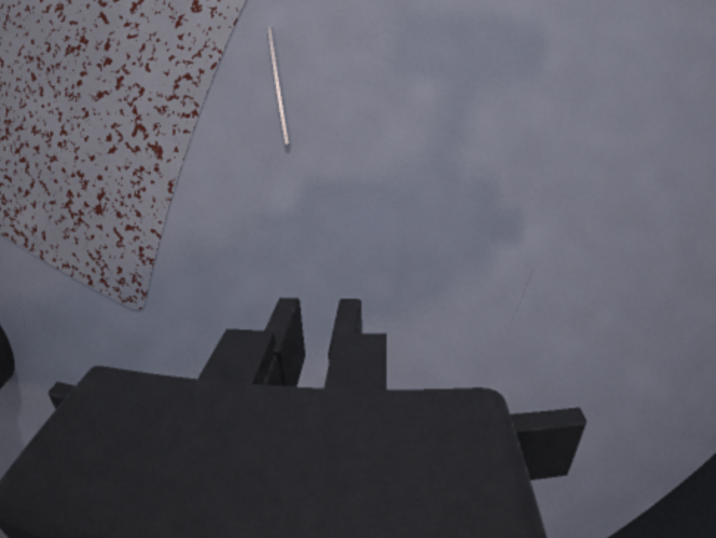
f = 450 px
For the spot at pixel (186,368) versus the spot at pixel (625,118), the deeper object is the spot at pixel (186,368).
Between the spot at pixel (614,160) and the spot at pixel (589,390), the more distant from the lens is the spot at pixel (589,390).
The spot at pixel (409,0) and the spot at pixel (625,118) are 135 millimeters apart.
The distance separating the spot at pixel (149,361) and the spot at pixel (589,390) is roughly 307 millimeters.
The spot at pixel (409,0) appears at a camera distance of 188 millimeters.
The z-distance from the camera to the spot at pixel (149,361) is 280 millimeters.
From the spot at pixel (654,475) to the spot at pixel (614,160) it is 320 millimeters.
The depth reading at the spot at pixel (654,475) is 333 millimeters.
